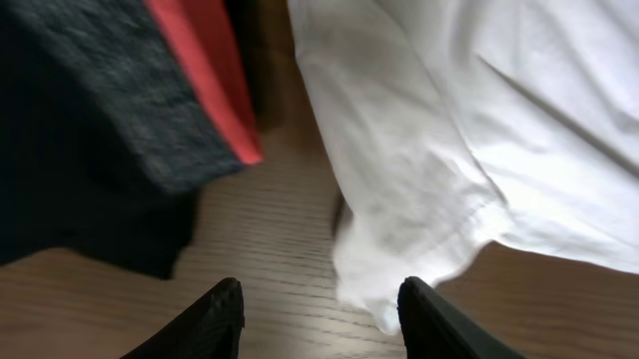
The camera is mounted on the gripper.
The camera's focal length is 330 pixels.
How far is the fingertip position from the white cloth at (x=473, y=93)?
around 15.4cm

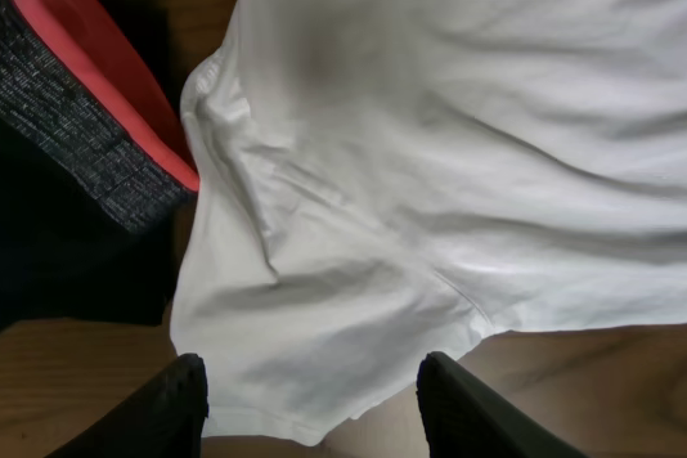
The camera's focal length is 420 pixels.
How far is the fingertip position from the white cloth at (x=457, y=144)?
around 17.7cm

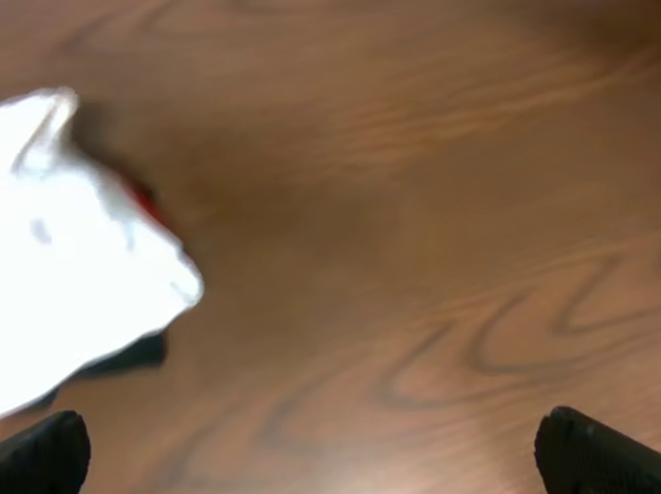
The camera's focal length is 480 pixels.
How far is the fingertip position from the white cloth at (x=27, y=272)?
around 30.8cm

